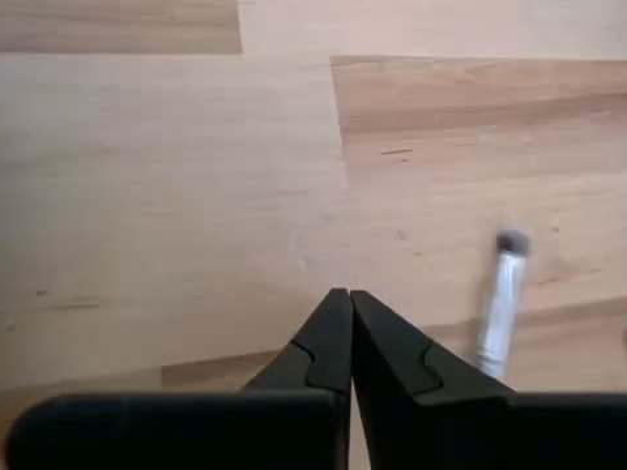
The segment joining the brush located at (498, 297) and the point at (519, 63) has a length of 0.090 m.
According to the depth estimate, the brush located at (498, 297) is 0.144 m from the camera.
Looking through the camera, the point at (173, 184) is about 0.123 m away.
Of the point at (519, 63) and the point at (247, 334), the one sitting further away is the point at (519, 63).
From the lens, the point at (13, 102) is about 0.115 m away.
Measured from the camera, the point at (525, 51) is 0.163 m away.
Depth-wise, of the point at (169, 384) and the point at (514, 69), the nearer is the point at (169, 384).
